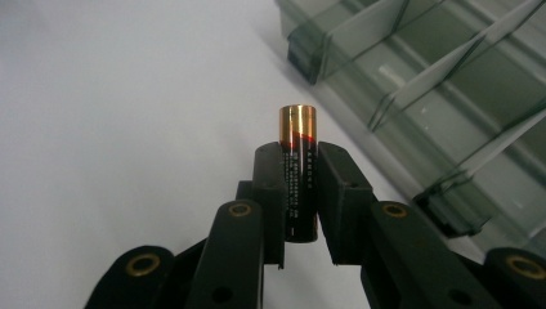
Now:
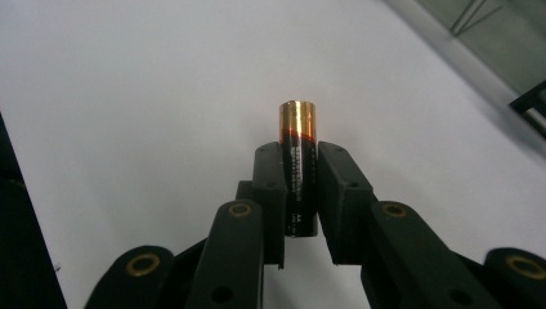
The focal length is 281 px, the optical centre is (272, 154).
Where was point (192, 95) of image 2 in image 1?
[141, 187]
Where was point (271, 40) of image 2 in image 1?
[213, 133]
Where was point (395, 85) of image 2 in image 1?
hidden
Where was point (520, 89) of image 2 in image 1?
[423, 184]
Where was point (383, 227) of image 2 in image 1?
on the gripper
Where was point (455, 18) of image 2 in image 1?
[368, 119]
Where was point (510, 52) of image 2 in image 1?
[409, 155]
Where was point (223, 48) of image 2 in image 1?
[170, 140]
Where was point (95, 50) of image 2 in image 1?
[55, 142]
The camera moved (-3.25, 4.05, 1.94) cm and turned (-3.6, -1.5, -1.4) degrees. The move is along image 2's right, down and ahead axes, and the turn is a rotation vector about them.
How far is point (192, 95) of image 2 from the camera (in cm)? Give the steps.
Same point in image 1: (141, 187)
Lens distortion: small
Corrected for the turn = (141, 187) rotated by (3.6, 1.5, 1.4) degrees = (150, 166)
Parallax in y = 166 - 95 = 71 px
Pixels from centre = 166 - 154 = 12 px
Depth = (focal length * move down - pixels from centre * move ahead) / parallax = (281 * 4.05 - 12 * 1.94) / 71 = (1138.05 - 23.28) / 71 = 1114.77 / 71 = 15.7 cm
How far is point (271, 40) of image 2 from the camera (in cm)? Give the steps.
Same point in image 1: (213, 133)
Lens distortion: small
Corrected for the turn = (213, 133) rotated by (3.6, 1.5, 1.4) degrees = (221, 114)
Parallax in y = 114 - 40 = 74 px
Pixels from centre = 114 - 154 = -40 px
Depth = (focal length * move down - pixels from centre * move ahead) / parallax = (281 * 4.05 - (-40) * 1.94) / 74 = (1138.05 - (-77.6)) / 74 = 1215.65 / 74 = 16.4 cm
